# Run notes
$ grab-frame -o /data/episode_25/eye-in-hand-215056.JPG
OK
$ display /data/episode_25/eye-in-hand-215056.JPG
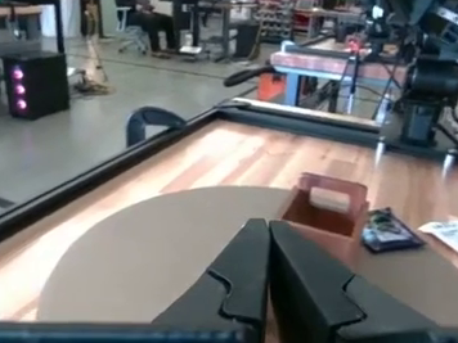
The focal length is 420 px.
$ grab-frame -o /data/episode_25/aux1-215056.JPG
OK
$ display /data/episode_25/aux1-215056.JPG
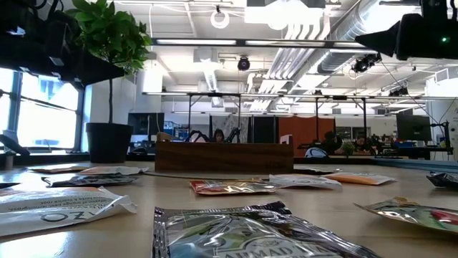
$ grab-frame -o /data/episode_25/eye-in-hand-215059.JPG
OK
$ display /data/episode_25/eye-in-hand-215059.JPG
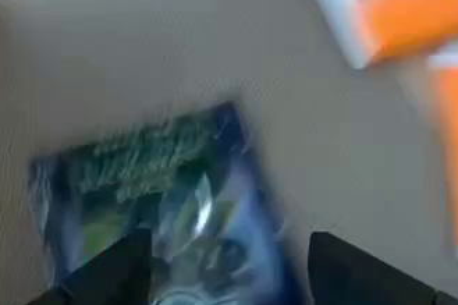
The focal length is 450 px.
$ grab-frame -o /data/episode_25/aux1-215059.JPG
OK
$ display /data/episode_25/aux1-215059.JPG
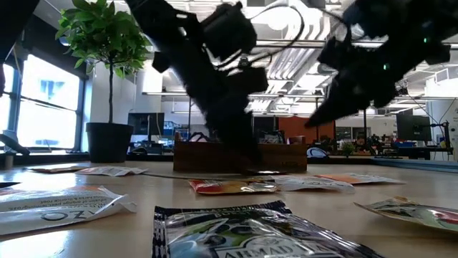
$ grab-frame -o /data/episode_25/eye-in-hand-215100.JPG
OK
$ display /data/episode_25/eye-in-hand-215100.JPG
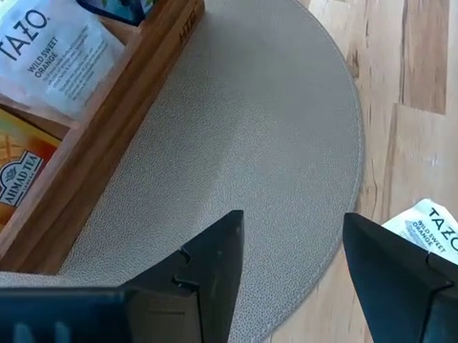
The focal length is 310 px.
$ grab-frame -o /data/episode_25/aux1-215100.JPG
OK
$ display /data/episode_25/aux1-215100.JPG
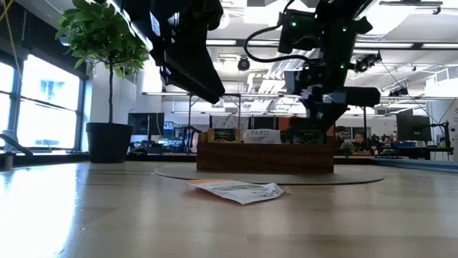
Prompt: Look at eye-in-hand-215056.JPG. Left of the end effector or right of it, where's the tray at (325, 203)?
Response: Right

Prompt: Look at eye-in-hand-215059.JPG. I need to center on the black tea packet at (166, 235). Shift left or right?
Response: Left

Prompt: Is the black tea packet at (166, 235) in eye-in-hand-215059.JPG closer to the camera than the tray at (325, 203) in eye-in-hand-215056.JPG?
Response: Yes

